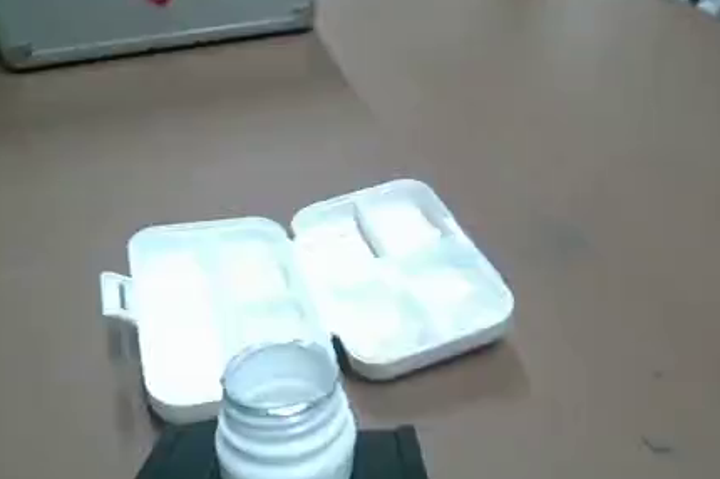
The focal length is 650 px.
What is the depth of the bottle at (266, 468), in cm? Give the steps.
Physical size ≈ 2.5 cm
Opposite edges: (221, 468), (350, 468)
Apparent size = 350 - 221 = 129 px
Distance from the camera = focal length * physical size / apparent size = 650 * 2.5 / 129 = 12.6 cm
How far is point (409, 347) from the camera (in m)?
0.261
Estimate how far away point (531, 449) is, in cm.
24.5
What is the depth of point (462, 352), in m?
0.282
